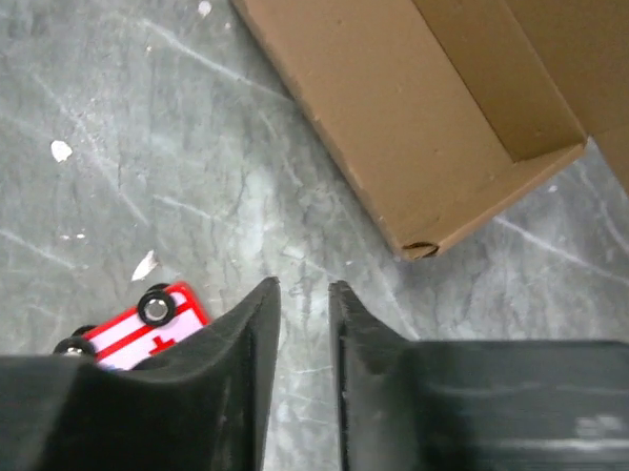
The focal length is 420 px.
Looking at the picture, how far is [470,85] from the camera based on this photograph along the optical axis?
0.233 m

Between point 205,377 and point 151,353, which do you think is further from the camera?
point 151,353

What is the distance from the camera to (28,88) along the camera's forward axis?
207mm

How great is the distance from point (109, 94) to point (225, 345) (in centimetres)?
18.0

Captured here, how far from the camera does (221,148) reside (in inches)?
8.59

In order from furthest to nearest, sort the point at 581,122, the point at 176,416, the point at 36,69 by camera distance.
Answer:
the point at 36,69
the point at 581,122
the point at 176,416

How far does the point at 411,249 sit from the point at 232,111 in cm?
11.8

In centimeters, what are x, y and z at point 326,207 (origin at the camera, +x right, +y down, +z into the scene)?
(0.7, -1.5, 22.4)

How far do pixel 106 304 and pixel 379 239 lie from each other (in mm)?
143

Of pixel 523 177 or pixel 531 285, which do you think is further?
pixel 531 285

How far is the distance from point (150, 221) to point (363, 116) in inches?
5.14

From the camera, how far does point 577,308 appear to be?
242 millimetres

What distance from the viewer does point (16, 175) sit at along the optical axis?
202mm

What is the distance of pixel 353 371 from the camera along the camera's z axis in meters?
0.070

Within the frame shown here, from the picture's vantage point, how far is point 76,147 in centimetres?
20.7

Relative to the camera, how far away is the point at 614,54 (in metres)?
0.152

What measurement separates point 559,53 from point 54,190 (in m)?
0.239

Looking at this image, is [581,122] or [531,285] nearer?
[581,122]

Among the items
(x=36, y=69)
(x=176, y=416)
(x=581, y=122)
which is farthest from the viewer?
(x=36, y=69)

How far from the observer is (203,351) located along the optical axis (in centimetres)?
8.4

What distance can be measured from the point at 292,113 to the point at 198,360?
0.174 m

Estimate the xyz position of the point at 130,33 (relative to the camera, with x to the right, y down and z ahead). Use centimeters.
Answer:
(-9.6, -10.6, 21.7)

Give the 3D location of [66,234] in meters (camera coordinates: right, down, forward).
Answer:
(-0.121, 0.000, 0.203)
